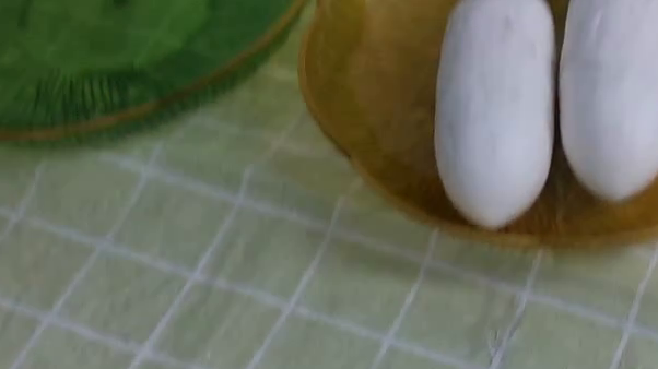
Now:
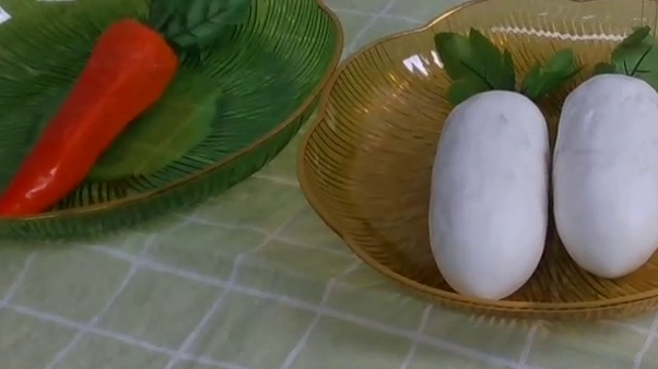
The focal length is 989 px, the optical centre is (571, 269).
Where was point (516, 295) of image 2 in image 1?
[522, 222]
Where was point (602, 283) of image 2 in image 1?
[606, 208]
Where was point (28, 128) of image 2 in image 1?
[15, 8]
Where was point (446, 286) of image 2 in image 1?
[453, 214]
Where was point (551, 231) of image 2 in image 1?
[557, 150]
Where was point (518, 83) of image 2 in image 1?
out of view
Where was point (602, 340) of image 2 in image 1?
[605, 266]
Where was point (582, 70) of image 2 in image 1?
out of view
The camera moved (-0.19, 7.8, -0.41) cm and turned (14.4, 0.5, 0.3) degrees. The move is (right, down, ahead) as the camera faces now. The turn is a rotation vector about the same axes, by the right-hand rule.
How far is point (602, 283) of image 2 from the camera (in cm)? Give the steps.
In image 1: (606, 208)
Lens distortion: small
With the camera's turn undone = (606, 208) rotated by (-14.4, -0.5, -0.3) degrees = (598, 459)
Parallax in y = 459 − 283 = 176 px
Pixels from centre = 459 − 269 = 190 px
Depth = (focal length × move down − pixels from centre × move ahead) ÷ parallax = (989 × 7.8 − 190 × (-0.41)) ÷ 176 = (7714.2 − (-77.9)) ÷ 176 = 7792.1 ÷ 176 = 44.3 cm
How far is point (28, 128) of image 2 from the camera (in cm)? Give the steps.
In image 1: (15, 8)
Lens distortion: small
With the camera's turn undone = (15, 8) rotated by (-14.4, -0.5, -0.3) degrees = (21, 265)
Parallax in y = 265 − 128 = 137 px
Pixels from centre = 265 − 269 = -4 px
Depth = (focal length × move down − pixels from centre × move ahead) ÷ parallax = (989 × 7.8 − (-4) × (-0.41)) ÷ 137 = (7714.2 − 1.64) ÷ 137 = 7712.56 ÷ 137 = 56.3 cm
